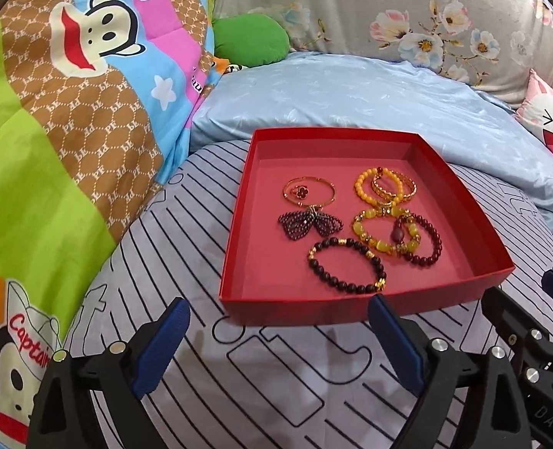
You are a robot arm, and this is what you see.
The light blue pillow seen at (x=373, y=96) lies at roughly 45 cm from the camera.
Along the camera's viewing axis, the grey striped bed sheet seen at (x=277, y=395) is 13 cm out.
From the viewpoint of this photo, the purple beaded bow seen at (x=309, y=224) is 23 cm away.
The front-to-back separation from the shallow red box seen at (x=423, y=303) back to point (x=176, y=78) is 19 cm.
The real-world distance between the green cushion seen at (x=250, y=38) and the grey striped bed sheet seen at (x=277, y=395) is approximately 102 cm.
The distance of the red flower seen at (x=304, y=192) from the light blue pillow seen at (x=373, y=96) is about 37 cm.
